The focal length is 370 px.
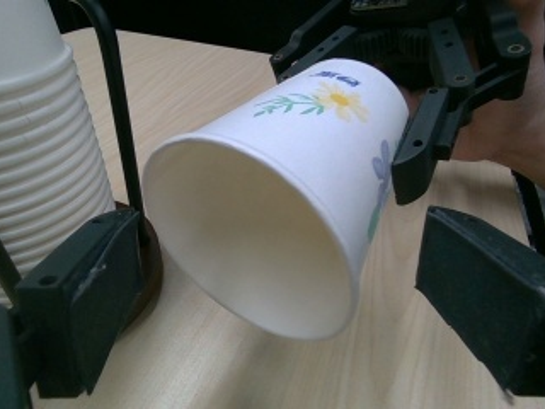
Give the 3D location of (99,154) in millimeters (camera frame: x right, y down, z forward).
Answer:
(-72, -21, 149)

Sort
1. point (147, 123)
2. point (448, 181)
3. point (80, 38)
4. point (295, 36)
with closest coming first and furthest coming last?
1. point (295, 36)
2. point (448, 181)
3. point (147, 123)
4. point (80, 38)

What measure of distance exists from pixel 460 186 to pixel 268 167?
25.7cm

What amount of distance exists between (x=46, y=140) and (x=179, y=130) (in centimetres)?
20.8

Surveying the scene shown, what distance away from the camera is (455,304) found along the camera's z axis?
0.243 feet

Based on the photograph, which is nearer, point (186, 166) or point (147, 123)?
point (186, 166)

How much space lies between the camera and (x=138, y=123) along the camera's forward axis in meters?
0.323

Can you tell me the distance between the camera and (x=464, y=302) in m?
0.071

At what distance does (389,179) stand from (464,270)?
0.053 m

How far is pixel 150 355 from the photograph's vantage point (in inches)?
6.15

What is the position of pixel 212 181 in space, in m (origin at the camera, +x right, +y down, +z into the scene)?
(-0.016, -0.006, 0.096)

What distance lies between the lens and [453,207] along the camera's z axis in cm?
27.0

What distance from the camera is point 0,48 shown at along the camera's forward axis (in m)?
0.097

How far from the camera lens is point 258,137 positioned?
8.4 cm

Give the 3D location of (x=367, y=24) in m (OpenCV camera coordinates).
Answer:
(0.047, -0.090, 0.188)

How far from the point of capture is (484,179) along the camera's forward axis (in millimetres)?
301

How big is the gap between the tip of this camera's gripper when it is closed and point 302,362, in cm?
7.9

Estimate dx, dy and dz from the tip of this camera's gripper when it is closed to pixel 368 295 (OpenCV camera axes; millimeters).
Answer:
(49, 40, 81)

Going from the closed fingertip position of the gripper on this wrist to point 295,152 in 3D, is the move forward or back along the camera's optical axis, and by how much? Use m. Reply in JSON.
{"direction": "back", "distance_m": 0.030}

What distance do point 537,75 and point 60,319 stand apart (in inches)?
9.20

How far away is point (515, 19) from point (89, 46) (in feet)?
1.697

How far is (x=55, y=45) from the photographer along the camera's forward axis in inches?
4.52

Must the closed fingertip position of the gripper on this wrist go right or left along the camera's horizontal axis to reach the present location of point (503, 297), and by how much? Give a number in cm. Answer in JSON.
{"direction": "right", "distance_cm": 3.6}

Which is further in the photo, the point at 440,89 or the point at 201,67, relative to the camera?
the point at 201,67

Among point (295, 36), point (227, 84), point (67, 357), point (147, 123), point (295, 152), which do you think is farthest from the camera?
point (227, 84)

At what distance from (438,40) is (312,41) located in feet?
0.208

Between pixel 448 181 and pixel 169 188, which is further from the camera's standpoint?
pixel 448 181
